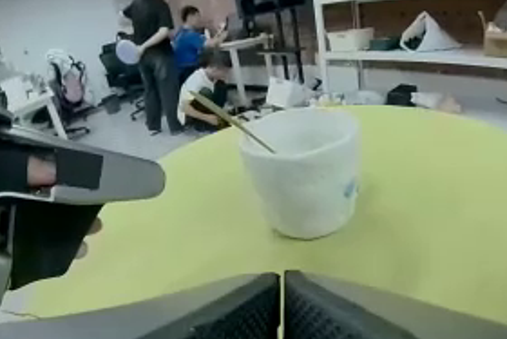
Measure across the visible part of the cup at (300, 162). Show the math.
Real size ≈ 12.4 cm
Opposite edges: (300, 107), (300, 238)
Apparent size = 238 - 107 = 131 px
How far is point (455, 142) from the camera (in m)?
0.353
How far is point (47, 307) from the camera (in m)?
0.191
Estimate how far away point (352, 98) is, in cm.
220.0
